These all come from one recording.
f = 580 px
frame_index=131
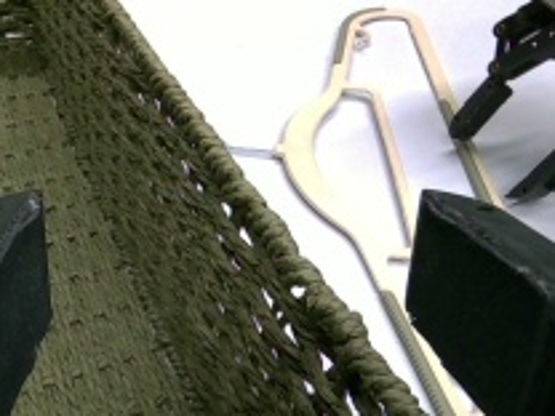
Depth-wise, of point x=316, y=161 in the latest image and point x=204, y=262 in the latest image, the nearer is point x=204, y=262 in the latest image.
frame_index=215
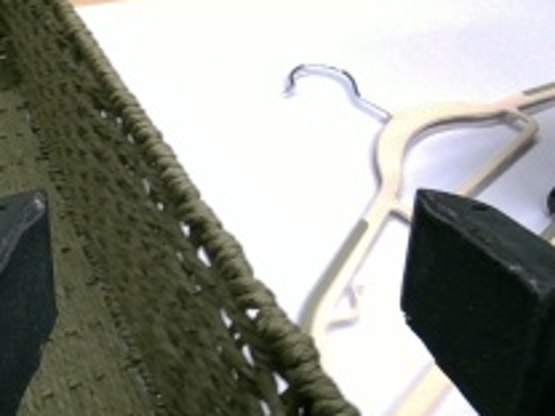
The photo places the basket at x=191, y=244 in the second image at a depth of one hundred sixty-one millimetres.
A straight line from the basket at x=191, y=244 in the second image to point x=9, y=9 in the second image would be two hundred forty-eight millimetres long.
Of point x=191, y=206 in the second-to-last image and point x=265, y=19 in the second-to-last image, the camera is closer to point x=191, y=206 in the second-to-last image.
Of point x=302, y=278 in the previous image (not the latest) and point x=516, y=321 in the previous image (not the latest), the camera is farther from point x=302, y=278 in the previous image (not the latest).
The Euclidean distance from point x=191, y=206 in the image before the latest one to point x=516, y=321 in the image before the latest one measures one hundred twenty-two millimetres.
